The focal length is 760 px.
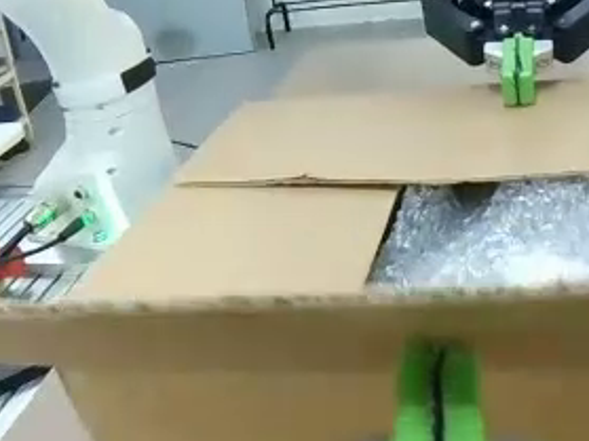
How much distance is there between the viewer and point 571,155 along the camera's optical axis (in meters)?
0.339

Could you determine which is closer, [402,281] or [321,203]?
[402,281]

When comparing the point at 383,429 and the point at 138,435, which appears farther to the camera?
the point at 138,435

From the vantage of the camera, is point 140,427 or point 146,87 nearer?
point 140,427

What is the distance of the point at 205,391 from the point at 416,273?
0.322 ft

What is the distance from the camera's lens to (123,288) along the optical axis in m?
0.306

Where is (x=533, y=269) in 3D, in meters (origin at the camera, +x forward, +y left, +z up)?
(0.291, -0.095, -0.020)

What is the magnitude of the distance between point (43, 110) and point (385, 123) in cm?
378.5

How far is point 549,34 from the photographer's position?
0.409m

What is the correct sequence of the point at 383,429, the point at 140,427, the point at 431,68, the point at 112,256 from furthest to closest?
the point at 431,68, the point at 112,256, the point at 140,427, the point at 383,429

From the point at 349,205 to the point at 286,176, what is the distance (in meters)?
0.042

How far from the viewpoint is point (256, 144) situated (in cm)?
41.2

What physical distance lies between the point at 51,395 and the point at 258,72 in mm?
3474

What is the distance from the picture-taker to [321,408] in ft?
0.849

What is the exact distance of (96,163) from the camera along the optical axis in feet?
2.694

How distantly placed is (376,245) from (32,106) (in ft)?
13.266

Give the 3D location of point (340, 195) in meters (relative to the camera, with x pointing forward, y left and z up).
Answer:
(0.351, -0.021, 0.012)

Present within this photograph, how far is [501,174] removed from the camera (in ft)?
1.101

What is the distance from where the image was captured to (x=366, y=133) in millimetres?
400

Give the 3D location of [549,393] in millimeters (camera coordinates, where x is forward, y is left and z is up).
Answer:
(232, -82, -58)

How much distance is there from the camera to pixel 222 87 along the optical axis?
3.645 meters

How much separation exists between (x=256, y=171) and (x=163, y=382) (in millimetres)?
137

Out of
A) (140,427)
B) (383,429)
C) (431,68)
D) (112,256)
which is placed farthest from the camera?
(431,68)
